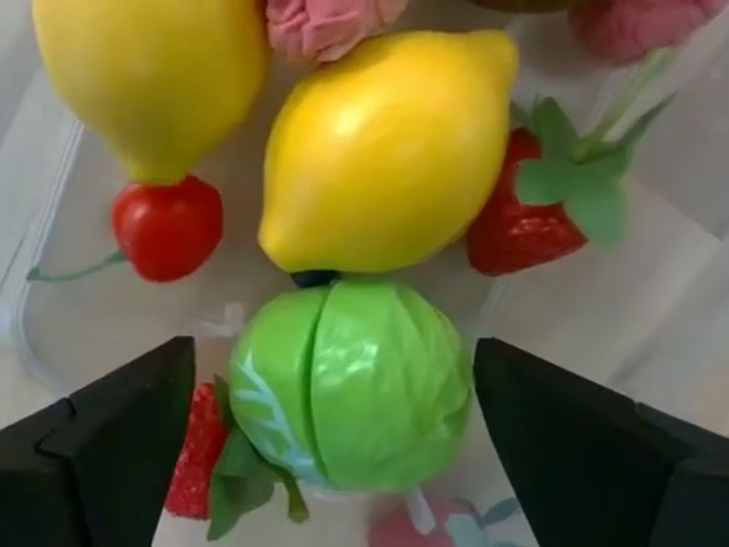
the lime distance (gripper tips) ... 1.6 cm.
